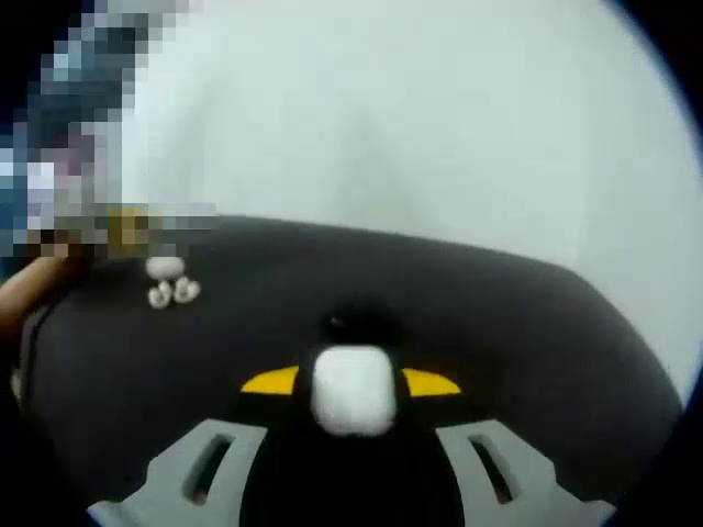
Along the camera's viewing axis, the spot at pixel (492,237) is four hundred twenty-eight millimetres out.
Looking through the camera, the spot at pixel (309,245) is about three hundred ninety-eight millimetres away.
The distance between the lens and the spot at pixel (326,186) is five hundred forty-five millimetres.
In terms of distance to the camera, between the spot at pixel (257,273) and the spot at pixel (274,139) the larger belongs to the spot at pixel (274,139).
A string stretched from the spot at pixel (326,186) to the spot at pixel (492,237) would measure four hundred three millimetres.
